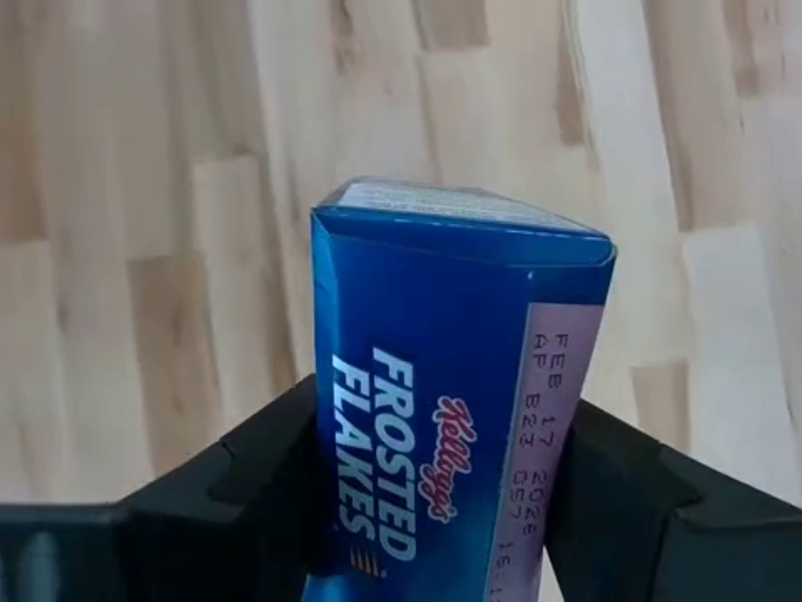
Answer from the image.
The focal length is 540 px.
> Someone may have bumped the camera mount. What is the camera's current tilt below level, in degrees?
87
